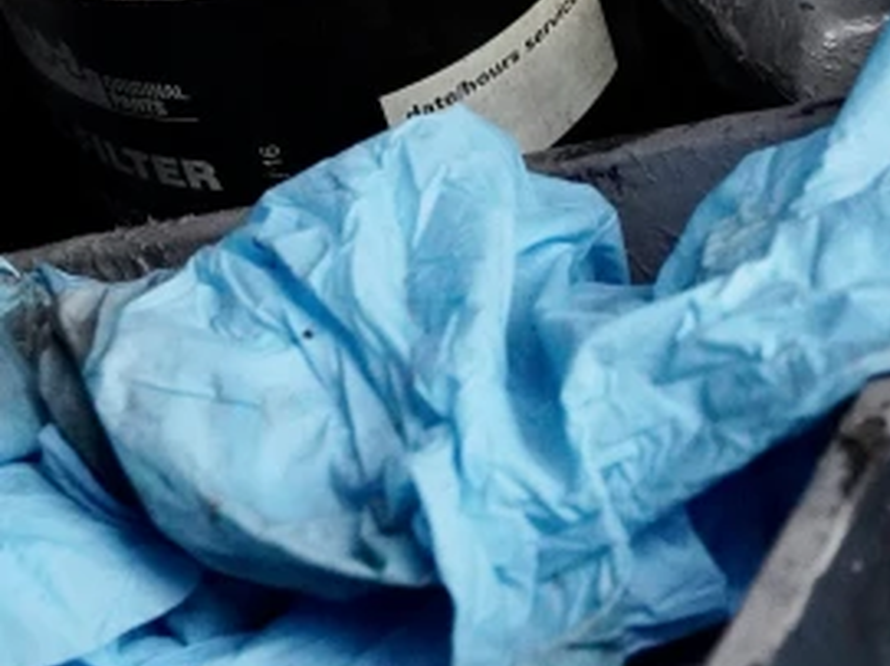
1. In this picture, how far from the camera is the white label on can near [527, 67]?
52.5 centimetres
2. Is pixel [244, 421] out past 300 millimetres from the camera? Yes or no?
Yes
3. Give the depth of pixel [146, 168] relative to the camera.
51.9 centimetres
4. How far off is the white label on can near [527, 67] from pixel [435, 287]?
7.5 centimetres
